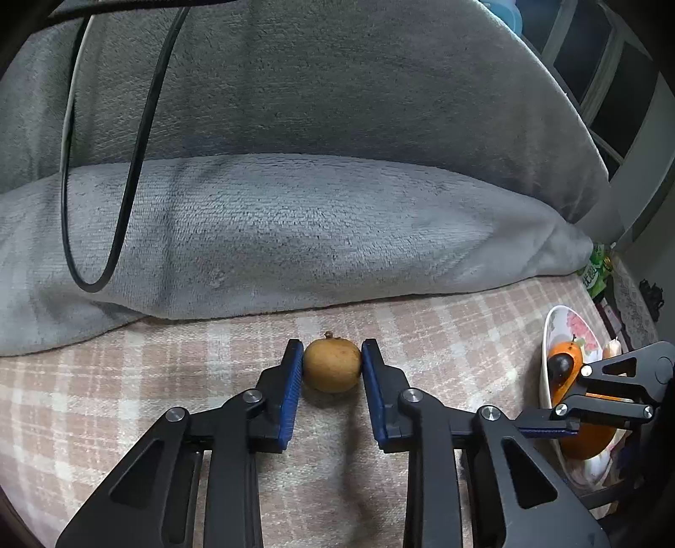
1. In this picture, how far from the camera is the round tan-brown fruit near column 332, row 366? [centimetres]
10.5 centimetres
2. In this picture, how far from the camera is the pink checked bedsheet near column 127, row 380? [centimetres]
9.0 centimetres
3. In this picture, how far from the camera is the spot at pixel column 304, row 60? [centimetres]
8.5 centimetres
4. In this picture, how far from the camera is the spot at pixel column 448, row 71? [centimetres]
9.8 centimetres
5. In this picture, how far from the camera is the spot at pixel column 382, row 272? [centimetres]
13.2 centimetres
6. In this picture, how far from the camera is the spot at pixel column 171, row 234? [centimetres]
8.7 centimetres
